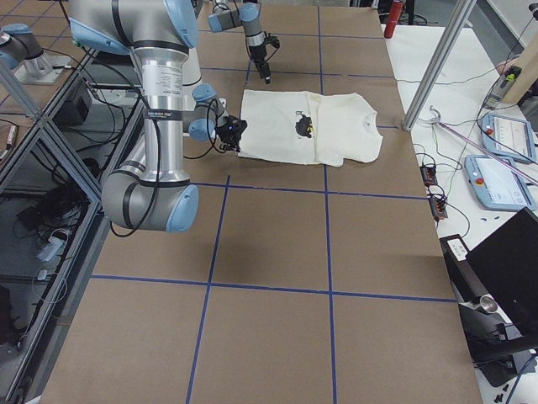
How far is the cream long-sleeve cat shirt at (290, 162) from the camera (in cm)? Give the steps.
Edge pixels: (239, 156), (341, 167)
Real span ~ 43.4 cm
Apparent span = sqrt((341 - 239)**2 + (167 - 156)**2) = 103 px
Focal length ~ 310 px
Distance from the camera = focal length * real span / apparent span = 310 * 43.4 / 103 = 130.6 cm
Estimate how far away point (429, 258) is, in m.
1.080
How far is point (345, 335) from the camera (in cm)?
93.5
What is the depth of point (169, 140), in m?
0.693
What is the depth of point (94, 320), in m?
0.962
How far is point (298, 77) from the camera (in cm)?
169.7
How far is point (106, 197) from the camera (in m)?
0.732
